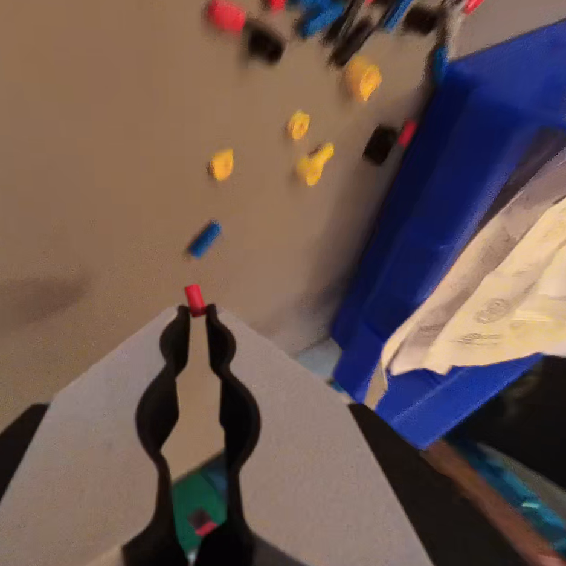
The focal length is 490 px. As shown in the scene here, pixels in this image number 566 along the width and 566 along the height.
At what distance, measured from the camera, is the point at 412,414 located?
34.2 centimetres

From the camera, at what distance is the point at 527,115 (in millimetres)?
199

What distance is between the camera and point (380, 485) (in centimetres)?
7.7

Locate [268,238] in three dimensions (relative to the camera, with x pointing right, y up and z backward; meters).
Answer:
(-0.009, 0.018, -0.228)

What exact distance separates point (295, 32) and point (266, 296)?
5.12 inches

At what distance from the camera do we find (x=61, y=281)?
6.16 inches

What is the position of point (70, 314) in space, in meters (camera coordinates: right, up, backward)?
(-0.078, -0.012, -0.169)

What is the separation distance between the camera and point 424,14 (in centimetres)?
19.4

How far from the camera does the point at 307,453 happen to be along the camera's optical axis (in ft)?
0.270

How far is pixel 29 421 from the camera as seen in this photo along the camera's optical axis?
81mm

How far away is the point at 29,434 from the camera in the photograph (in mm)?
78

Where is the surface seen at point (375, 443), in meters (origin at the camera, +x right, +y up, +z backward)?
(0.016, -0.029, -0.086)

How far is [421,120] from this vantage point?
25.1 cm
